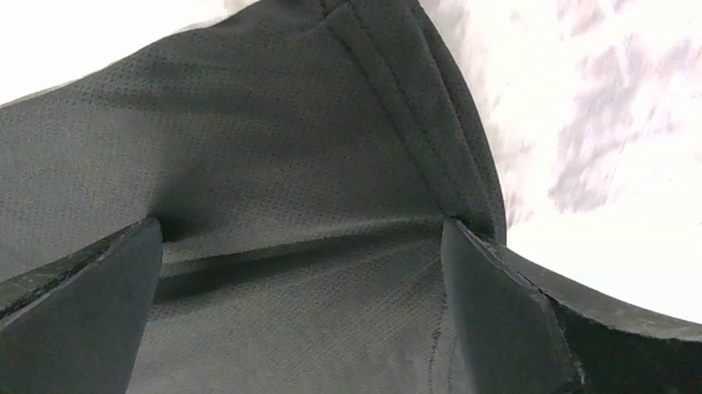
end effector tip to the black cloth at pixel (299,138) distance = 0.032 m
